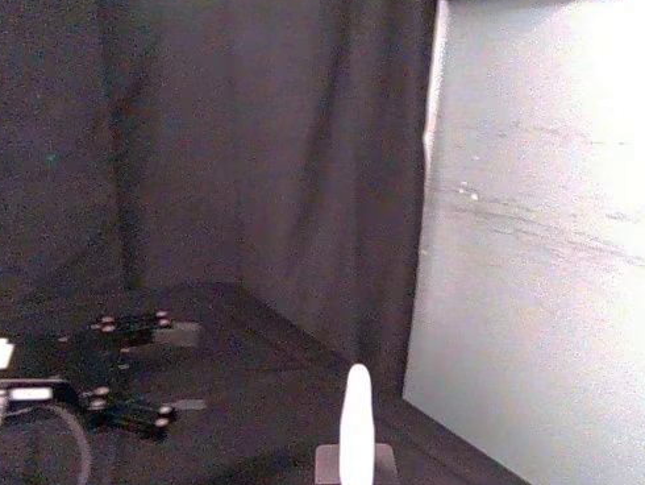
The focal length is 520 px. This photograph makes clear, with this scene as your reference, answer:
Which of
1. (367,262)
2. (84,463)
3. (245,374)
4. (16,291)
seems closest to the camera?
(84,463)

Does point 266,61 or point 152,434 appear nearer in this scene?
point 152,434

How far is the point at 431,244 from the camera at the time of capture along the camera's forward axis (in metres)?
0.910

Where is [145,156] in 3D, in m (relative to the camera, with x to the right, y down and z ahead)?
(-0.263, -0.128, 0.774)

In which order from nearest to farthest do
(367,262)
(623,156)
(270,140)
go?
(623,156) < (270,140) < (367,262)

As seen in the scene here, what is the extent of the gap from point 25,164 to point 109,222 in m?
0.137

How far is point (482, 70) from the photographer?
0.794 meters

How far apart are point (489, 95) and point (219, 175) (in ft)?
1.419

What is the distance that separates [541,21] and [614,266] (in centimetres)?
34.1

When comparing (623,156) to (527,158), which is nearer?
(623,156)

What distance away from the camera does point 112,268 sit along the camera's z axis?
804 millimetres

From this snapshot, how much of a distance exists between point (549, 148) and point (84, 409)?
0.652m

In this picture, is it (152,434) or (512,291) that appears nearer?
(152,434)

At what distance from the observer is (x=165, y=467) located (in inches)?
16.96

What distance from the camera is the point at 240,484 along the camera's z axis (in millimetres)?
419

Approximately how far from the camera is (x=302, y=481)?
427 mm

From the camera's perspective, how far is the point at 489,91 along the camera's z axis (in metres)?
0.789

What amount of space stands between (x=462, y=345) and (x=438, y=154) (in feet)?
1.065

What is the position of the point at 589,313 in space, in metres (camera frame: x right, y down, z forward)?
(0.358, 0.095, 0.692)

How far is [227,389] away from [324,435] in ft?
0.429

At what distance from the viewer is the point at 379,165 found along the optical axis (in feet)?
2.872

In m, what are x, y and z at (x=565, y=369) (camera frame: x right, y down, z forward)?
(0.343, 0.180, 0.724)

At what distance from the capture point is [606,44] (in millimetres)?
648
